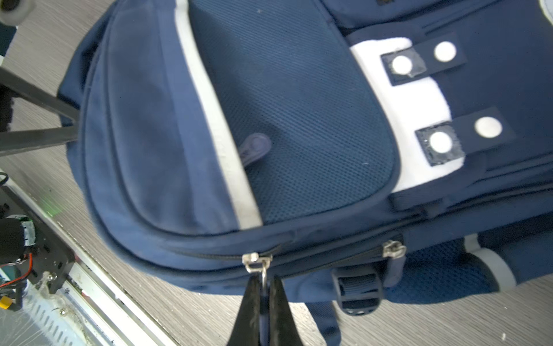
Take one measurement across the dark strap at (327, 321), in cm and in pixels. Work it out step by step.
Physical span: about 2.2 cm
Edges: (317, 326), (336, 317)
Span in pixels = sqrt((336 - 317)^2 + (326 - 317)^2) = 21 px
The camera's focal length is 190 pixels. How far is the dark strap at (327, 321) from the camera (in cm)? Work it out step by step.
Depth = focal length * physical span / span in pixels = 190 * 2.2 / 21 = 19.9 cm
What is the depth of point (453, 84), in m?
0.124
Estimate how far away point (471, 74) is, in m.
0.124
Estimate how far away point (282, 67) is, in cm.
11.7
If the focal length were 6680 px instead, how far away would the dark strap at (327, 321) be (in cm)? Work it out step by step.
Depth = focal length * physical span / span in pixels = 6680 * 2.2 / 21 = 699.8 cm
